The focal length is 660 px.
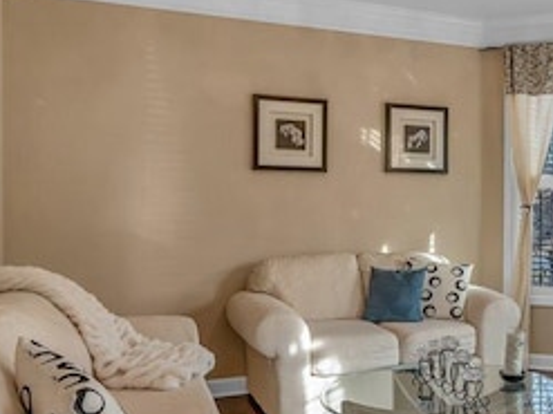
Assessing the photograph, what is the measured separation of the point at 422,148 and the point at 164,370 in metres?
2.64

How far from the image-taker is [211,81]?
4.49 m

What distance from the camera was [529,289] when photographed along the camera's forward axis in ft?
15.3

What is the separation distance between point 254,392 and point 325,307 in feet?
2.24

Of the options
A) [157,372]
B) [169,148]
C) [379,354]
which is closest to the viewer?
[157,372]

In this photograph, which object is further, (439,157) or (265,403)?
(439,157)

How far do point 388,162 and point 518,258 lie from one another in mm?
1209

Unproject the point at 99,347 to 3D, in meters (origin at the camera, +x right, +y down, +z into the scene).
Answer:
(-0.69, 0.58, 2.96)

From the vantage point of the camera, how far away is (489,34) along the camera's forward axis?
4817 millimetres

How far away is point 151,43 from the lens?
173 inches

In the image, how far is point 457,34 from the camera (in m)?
4.82

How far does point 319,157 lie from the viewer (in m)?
4.61

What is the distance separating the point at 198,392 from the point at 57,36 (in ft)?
8.08

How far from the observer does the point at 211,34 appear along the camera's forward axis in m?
4.48

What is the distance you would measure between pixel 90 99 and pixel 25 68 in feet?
1.22

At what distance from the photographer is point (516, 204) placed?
15.7ft

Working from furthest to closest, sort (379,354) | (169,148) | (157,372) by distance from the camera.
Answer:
(169,148)
(379,354)
(157,372)

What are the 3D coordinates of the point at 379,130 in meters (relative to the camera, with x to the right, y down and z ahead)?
(0.76, -0.55, 4.74)

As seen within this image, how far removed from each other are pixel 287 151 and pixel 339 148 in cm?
37

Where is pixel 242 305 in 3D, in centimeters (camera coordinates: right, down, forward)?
(-17, 59, 409)

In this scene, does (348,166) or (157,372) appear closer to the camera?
(157,372)

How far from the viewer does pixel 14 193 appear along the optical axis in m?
4.28
